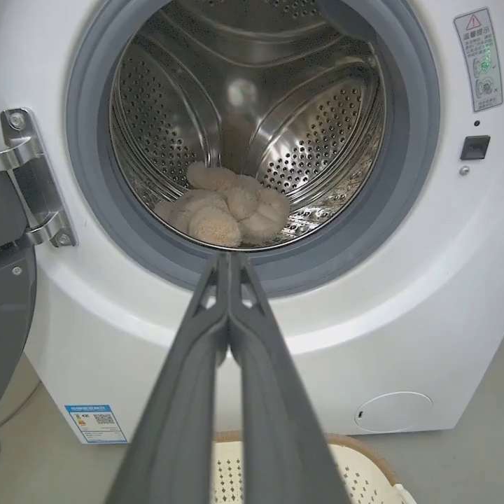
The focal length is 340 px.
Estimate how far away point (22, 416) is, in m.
0.649
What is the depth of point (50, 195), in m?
0.336
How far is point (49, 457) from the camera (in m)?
0.579
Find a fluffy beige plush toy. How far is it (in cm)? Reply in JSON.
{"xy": [208, 219], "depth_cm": 49.8}
